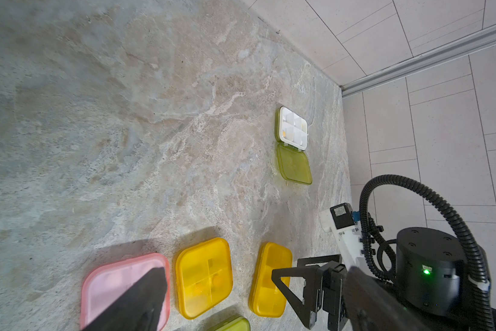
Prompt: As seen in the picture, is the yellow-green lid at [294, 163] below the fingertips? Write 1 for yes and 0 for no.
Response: 0

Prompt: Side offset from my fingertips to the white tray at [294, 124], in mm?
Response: right 82 mm

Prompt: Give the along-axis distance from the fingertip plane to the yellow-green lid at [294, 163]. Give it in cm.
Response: 30.0 cm

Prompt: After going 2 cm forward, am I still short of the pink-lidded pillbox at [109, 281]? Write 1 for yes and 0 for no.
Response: 1

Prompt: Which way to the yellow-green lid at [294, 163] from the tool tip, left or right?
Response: right

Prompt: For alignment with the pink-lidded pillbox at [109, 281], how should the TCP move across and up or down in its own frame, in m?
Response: left 0.129 m, then down 0.084 m

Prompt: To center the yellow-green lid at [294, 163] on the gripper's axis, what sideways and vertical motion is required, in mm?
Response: right 80 mm, then down 104 mm

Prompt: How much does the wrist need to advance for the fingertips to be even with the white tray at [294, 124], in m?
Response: 0.339 m

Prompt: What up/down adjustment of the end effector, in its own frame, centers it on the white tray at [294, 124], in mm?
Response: down 40 mm

